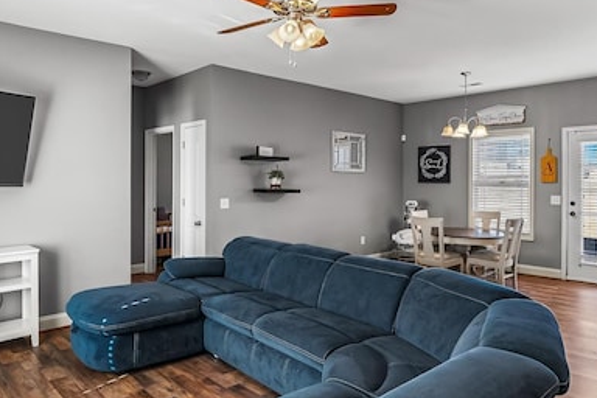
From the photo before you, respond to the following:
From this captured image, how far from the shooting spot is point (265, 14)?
3.73 metres

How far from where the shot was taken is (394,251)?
25.7 ft

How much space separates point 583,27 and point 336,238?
4.07 meters

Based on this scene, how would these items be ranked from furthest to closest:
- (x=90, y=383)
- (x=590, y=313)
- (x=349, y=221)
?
(x=349, y=221)
(x=590, y=313)
(x=90, y=383)

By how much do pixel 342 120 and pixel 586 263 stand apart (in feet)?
12.8

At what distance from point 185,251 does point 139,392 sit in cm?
292

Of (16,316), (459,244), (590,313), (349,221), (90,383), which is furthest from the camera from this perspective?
(349,221)

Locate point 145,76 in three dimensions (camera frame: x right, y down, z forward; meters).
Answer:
(-1.98, -1.59, 5.86)

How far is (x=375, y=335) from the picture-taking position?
8.78ft

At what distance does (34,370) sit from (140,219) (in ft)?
11.5

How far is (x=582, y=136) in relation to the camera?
6.19 meters

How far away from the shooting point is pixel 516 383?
1.18m

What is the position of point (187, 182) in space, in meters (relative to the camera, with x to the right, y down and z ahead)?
(-1.41, -0.21, 5.80)

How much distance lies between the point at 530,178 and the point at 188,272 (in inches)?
204

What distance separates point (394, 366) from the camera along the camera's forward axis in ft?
7.35

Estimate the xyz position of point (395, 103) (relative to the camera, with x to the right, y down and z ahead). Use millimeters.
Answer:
(1709, -1690, 7993)

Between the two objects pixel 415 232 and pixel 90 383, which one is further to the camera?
pixel 415 232

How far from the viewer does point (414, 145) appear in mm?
7987

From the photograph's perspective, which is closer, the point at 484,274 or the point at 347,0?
the point at 347,0

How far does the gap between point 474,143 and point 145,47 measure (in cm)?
517

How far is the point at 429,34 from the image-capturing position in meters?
4.27

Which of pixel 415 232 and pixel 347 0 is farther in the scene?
pixel 415 232

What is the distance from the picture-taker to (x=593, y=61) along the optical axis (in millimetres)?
5238
